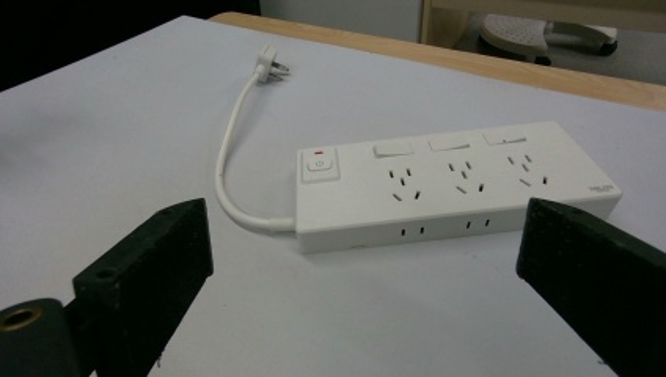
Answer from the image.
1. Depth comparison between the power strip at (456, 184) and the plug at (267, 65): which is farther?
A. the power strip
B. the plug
B
